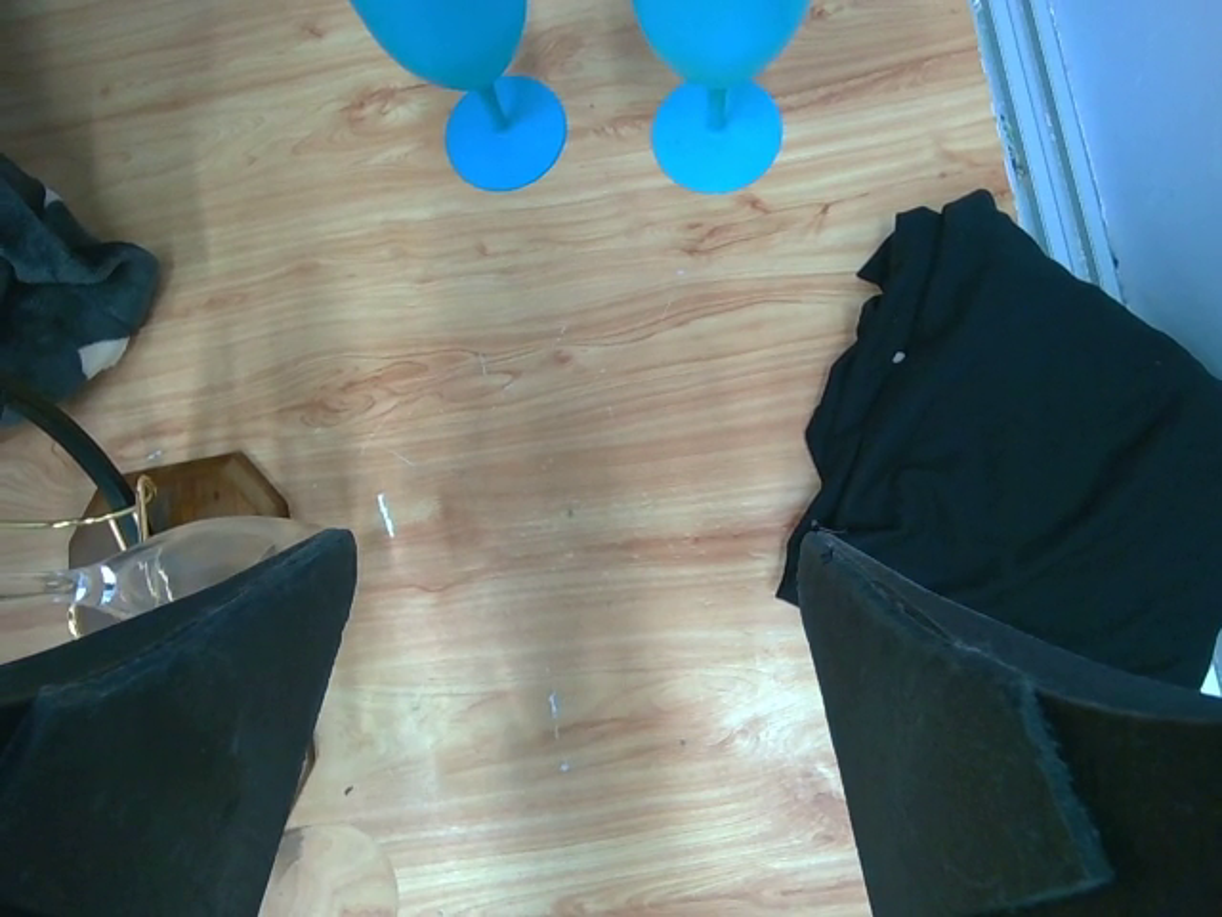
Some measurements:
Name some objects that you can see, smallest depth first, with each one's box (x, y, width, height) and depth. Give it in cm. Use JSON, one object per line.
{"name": "black cloth", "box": [779, 191, 443, 497], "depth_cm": 35.1}
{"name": "dark gray towel", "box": [0, 155, 158, 246], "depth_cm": 41.3}
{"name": "blue wine glass", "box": [634, 0, 176, 193], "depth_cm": 43.0}
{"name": "blue wine glass", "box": [351, 0, 216, 191], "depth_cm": 44.9}

